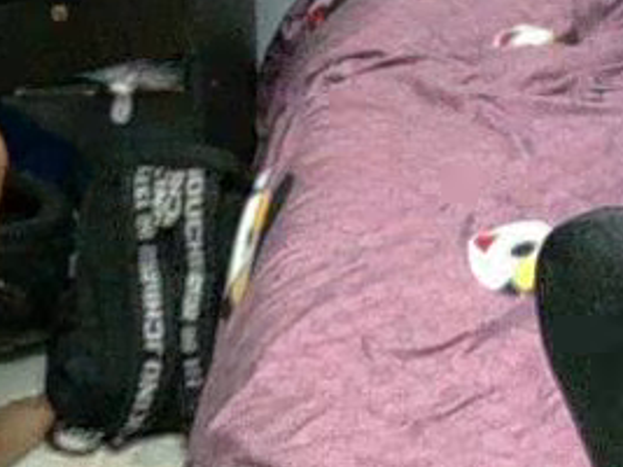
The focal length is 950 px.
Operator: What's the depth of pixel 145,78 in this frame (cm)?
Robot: about 111.5 cm
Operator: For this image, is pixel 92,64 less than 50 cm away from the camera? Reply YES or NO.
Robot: NO
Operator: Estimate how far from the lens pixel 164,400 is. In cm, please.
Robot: about 112.8 cm
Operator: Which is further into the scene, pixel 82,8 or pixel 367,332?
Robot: pixel 82,8
